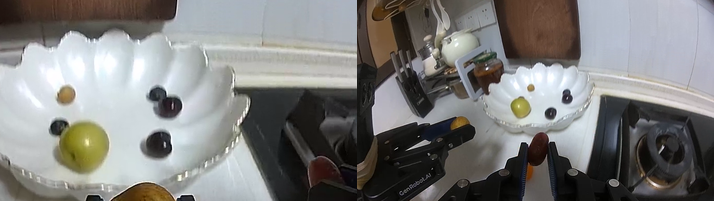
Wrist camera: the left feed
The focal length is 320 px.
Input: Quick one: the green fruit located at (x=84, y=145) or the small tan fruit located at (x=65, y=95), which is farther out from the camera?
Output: the small tan fruit
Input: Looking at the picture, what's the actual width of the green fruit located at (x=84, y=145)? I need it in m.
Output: about 0.05 m
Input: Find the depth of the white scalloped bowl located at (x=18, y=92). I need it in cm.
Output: about 37 cm
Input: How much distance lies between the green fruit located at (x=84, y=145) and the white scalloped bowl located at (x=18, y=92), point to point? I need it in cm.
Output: about 14 cm
